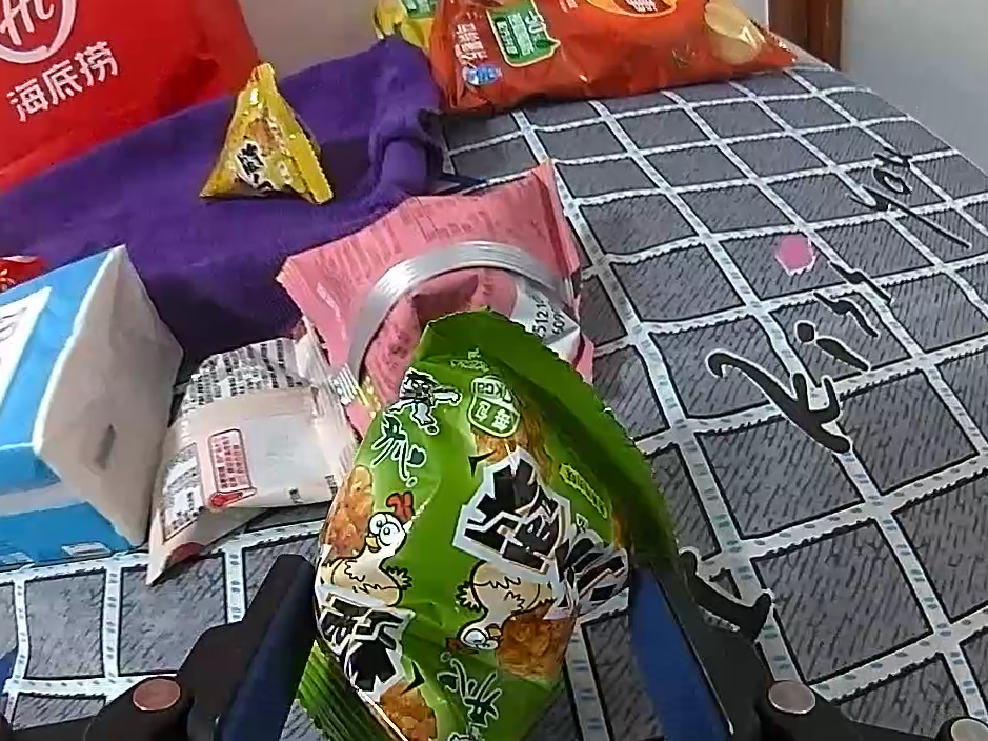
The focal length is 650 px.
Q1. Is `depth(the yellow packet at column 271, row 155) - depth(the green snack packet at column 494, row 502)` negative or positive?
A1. positive

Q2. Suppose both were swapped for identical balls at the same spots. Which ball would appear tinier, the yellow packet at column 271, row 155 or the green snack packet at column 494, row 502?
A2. the yellow packet

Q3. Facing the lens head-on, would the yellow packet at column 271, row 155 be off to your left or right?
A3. right

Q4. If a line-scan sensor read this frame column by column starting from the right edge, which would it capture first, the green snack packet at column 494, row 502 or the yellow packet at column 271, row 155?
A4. the green snack packet

